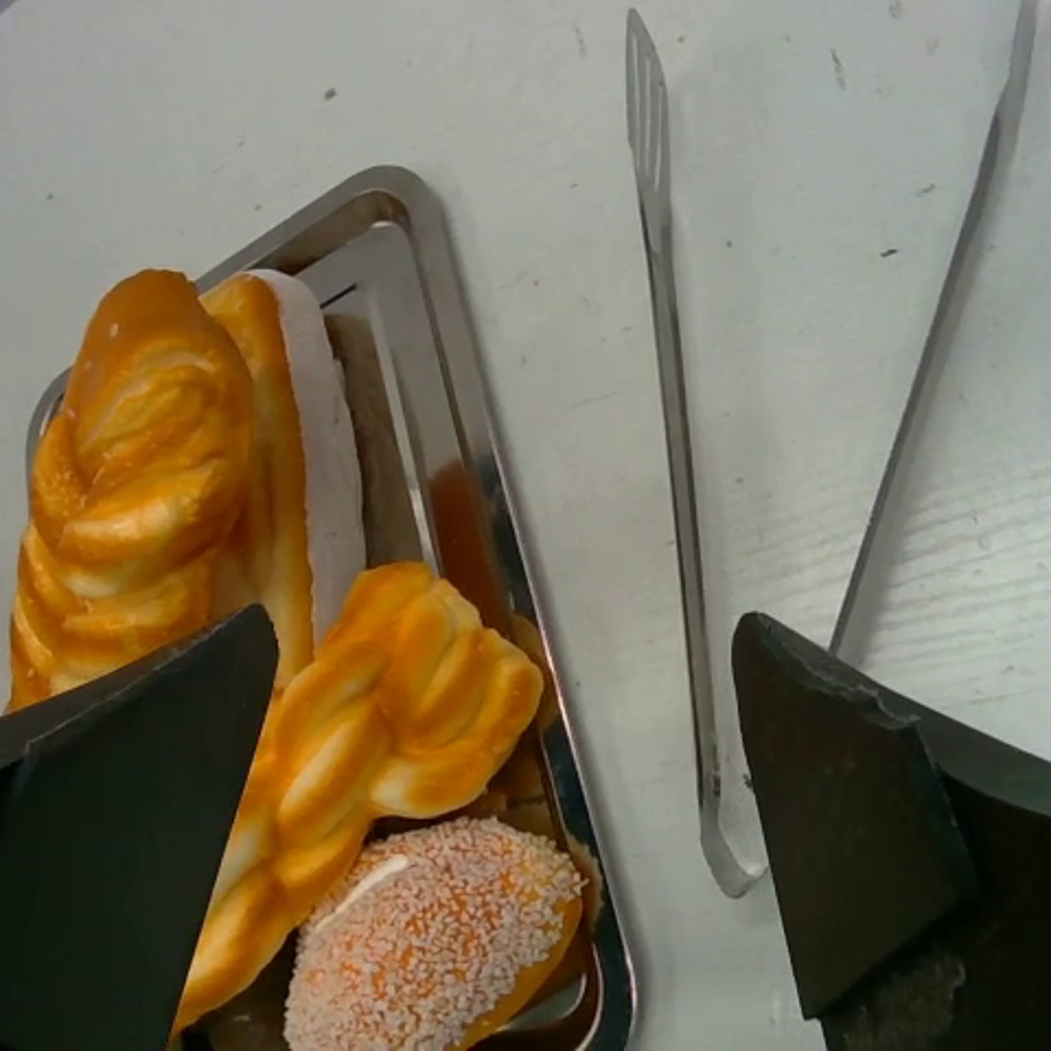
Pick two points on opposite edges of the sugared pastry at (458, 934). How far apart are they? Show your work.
Physical span ≈ 8.4 cm
Opposite edges: (301, 934), (572, 934)
Span in the image = 572 - 301 = 271 px
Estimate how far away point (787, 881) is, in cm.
12.0
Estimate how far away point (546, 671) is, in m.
0.28
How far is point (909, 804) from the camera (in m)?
0.08
